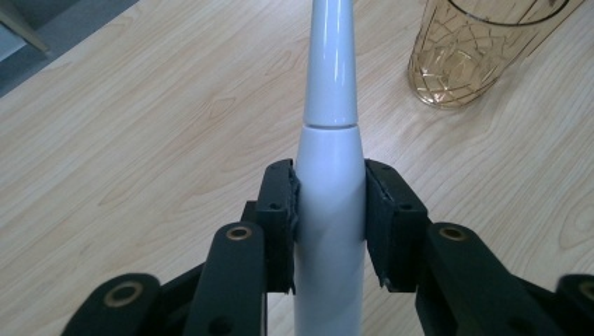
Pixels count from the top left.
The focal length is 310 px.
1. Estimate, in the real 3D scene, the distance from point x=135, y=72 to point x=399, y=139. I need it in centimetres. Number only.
27.6
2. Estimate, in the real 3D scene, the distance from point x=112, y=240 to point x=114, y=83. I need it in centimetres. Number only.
16.4
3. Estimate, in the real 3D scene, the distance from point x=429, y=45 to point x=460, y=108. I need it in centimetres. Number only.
7.5
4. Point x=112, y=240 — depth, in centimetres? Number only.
25.9
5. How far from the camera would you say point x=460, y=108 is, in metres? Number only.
0.268
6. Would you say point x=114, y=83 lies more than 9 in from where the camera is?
Yes
